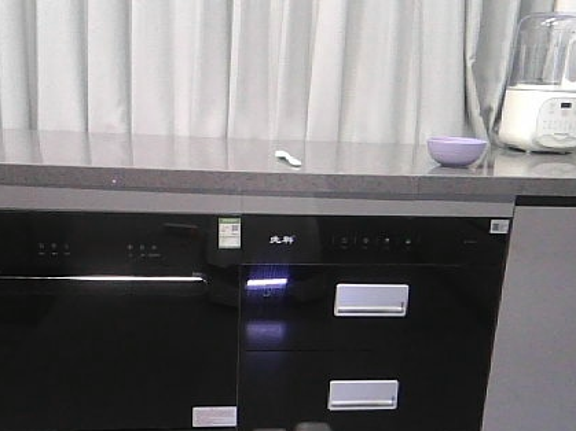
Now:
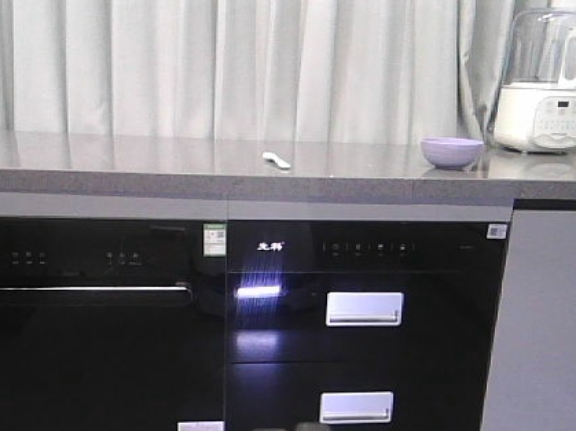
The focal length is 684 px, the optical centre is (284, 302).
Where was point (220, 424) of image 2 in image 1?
[233, 409]
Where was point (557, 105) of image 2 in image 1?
[560, 106]
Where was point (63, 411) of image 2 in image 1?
[85, 395]
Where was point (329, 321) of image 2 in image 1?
[337, 312]
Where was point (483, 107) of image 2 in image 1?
[488, 108]
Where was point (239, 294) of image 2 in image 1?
[252, 285]
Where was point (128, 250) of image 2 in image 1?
[148, 242]
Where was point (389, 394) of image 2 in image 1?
[395, 382]
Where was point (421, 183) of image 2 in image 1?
[425, 180]
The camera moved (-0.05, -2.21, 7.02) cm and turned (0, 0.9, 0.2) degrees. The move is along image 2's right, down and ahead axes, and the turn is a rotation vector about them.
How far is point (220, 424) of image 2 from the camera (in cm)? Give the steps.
In image 1: (233, 409)
Lens distortion: small
Without the rotation = (233, 409) rotated by (0, -0.9, -0.2) degrees = (223, 409)
Disparity in y = 409 - 424 = -15 px
Pixels from centre = 409 - 302 = 107 px
Depth = (focal length * move down - pixels from centre * move ahead) / disparity = (684 * (-2.21) - 107 * 7.02) / (-15) = (-1511.64 - 751.14) / (-15) = -2262.78 / (-15) = 150.9 cm
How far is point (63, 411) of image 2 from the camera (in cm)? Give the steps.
In image 1: (85, 395)
Lens distortion: small
Without the rotation = (85, 395) rotated by (0, -0.9, -0.2) degrees = (74, 396)
Disparity in y = 396 - 411 = -15 px
Pixels from centre = 396 - 302 = 94 px
Depth = (focal length * move down - pixels from centre * move ahead) / disparity = (684 * (-2.21) - 94 * 7.02) / (-15) = (-1511.64 - 659.88) / (-15) = -2171.52 / (-15) = 144.8 cm
